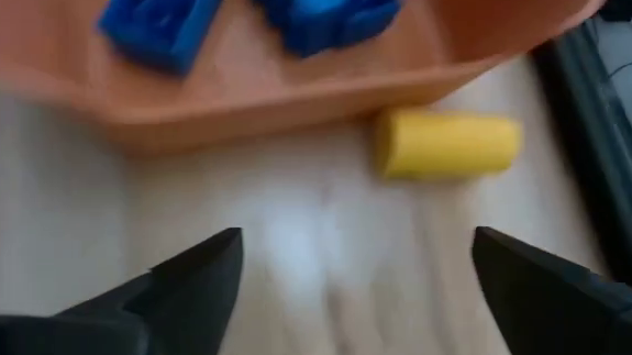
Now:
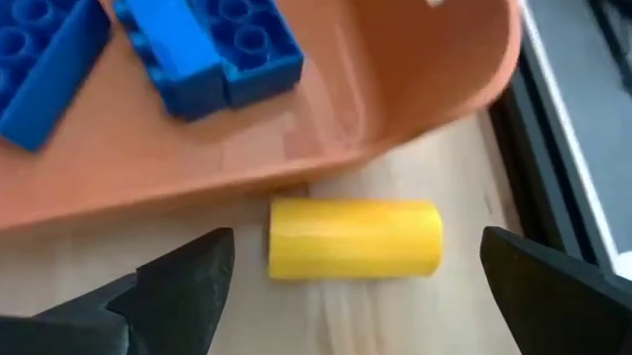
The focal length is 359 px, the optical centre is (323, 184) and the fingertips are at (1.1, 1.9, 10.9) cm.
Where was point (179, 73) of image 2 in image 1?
[312, 9]
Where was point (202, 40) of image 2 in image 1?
out of view
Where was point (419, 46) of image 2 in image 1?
out of view
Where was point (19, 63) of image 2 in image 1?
[180, 0]
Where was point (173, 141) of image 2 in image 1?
[290, 73]
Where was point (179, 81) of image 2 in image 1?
[310, 17]
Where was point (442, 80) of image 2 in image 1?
[526, 18]
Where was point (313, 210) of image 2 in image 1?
[425, 118]
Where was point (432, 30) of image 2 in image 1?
out of view
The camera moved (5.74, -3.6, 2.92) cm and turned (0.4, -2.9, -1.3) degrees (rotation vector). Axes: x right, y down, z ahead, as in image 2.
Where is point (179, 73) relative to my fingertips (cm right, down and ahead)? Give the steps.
Match in image 1: (312, 9)
Lens distortion: small
Without the rotation = (312, 9) rotated by (-0.4, 2.9, 1.3) degrees = (334, 12)
Parallax in x = 334 - 179 = 155 px
Pixels from centre = 334 - 323 = 11 px
Depth = (focal length * move right - pixels from centre * move ahead) / parallax = (359 * 5.74 - 11 * 2.92) / 155 = (2060.66 - 32.12) / 155 = 2028.54 / 155 = 13.1 cm
Right of the camera = (x - centre x) * depth / focal length = (179 - 323) * 13.1 / 359 = -5.3 cm
Down from the camera = (y - centre y) * depth / focal length = (73 - 184) * 13.1 / 359 = -4.1 cm
From the fingertips = (right, down, depth) - fingertips = (-5.3, -4.1, 13.1) - (1.1, 1.9, 10.9) = (-6.4, -6.0, 2.2) cm
Between the fingers? no
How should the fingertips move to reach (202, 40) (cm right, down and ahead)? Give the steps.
Match in image 1: out of view, so can't triangulate
Depth by eye ~ 13.4 cm
Right of the camera = (x - centre x) * depth / focal length = (202 - 323) * 13.4 / 359 = -4.5 cm
Down from the camera = (y - centre y) * depth / focal length = (40 - 184) * 13.4 / 359 = -5.4 cm
From the fingertips = (right, down, depth) - fingertips = (-4.5, -5.4, 13.4) - (1.1, 1.9, 10.9) = (-5.6, -7.3, 2.5) cm
Between the fingers? no
